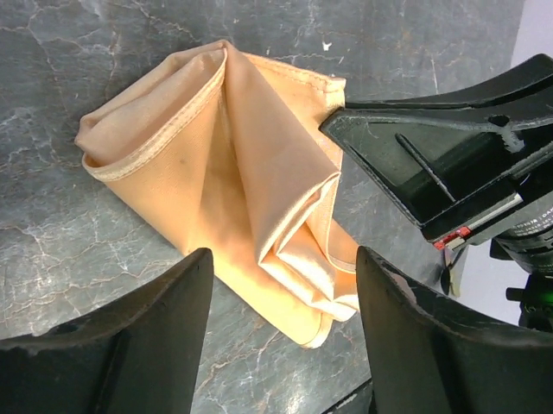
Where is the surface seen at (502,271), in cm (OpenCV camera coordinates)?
(45.9, 13.1, 74.0)

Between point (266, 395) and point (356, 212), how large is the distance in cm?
18.5

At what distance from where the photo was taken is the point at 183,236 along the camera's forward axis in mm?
189

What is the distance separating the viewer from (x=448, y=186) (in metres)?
0.194

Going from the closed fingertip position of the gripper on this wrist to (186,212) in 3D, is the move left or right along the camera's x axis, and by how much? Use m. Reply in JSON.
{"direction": "left", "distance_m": 0.046}

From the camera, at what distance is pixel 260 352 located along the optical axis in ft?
0.971

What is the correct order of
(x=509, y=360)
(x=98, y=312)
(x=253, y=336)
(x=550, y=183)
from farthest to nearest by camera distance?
(x=253, y=336)
(x=550, y=183)
(x=98, y=312)
(x=509, y=360)

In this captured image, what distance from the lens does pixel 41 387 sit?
5.1cm

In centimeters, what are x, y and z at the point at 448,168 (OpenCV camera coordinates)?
(8.9, -2.0, 19.1)

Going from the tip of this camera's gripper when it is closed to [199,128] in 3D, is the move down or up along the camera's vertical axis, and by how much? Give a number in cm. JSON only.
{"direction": "up", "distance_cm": 5.5}

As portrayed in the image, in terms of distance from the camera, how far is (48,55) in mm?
150

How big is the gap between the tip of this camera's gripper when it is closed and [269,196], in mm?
32

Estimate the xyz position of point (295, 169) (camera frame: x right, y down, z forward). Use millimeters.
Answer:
(8, -16, 162)

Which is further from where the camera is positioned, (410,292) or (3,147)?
(3,147)

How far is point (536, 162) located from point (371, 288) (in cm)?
11.8

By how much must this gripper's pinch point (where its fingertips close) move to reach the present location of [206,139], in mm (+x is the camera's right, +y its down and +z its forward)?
(-35, -50, 25)

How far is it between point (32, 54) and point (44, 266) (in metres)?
0.087

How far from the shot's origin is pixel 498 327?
7.1 centimetres

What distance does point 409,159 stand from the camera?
18.9 centimetres

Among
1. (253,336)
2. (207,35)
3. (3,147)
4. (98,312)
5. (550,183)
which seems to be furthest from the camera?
(253,336)

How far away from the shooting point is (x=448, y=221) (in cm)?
19.3

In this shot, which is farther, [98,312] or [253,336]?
[253,336]

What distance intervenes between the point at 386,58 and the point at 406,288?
30.8 centimetres

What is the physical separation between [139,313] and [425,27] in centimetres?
42.7

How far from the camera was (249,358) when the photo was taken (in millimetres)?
287

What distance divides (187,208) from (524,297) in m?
0.240
